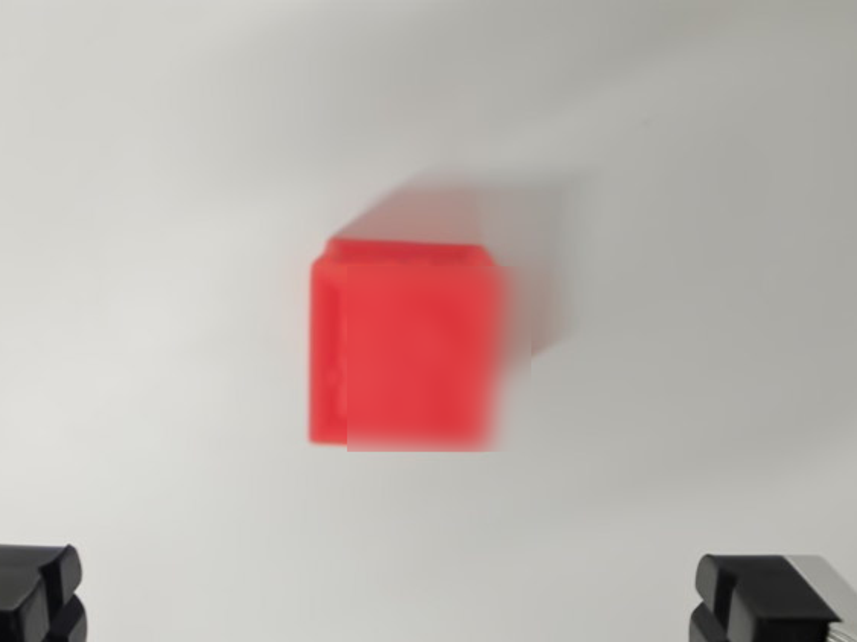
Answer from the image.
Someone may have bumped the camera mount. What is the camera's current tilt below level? Roughly 77 degrees.
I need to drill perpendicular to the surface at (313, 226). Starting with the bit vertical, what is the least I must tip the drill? Roughly 0 degrees.
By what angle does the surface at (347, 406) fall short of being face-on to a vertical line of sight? Roughly 2 degrees.
